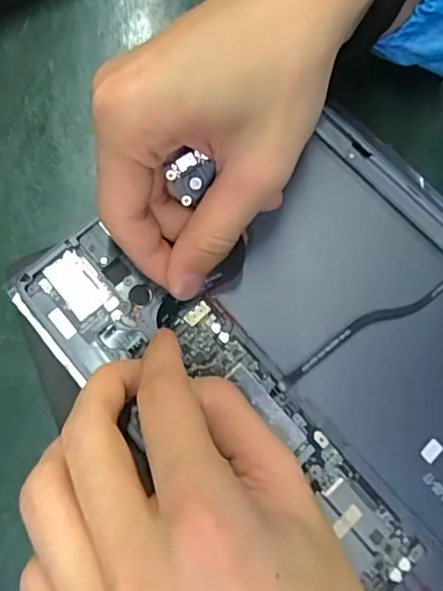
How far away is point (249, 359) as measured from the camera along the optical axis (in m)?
0.234

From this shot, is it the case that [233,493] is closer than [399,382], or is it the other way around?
[233,493]

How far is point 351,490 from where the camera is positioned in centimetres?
22.9

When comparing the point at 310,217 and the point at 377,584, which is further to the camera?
the point at 310,217

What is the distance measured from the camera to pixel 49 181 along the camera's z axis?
25.8 centimetres

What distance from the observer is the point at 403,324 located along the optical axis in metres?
0.247

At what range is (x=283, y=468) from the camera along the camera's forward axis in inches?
7.81

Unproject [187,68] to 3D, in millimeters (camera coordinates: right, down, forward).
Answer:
(-11, -76, 165)

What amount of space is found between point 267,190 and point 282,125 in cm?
2.5

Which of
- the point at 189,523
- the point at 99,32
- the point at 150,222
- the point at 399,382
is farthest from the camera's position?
the point at 99,32

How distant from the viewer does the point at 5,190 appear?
25.5 centimetres

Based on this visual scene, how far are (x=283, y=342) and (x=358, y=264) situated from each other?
0.173 feet

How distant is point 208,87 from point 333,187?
0.353ft

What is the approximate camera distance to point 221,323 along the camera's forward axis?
235 mm

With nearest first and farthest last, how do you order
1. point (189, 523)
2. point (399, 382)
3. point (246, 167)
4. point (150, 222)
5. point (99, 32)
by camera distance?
point (189, 523), point (246, 167), point (150, 222), point (399, 382), point (99, 32)

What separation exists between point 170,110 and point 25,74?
14.7 cm

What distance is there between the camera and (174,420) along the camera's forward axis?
0.169 metres

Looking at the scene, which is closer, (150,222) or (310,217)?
(150,222)

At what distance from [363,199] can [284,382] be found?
94 mm

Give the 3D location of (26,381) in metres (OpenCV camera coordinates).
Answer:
(-0.090, 0.038, 0.243)

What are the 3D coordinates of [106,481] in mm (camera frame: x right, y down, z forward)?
(-34, 52, 161)

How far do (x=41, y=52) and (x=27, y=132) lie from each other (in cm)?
5.0

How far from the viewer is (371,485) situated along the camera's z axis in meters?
0.230
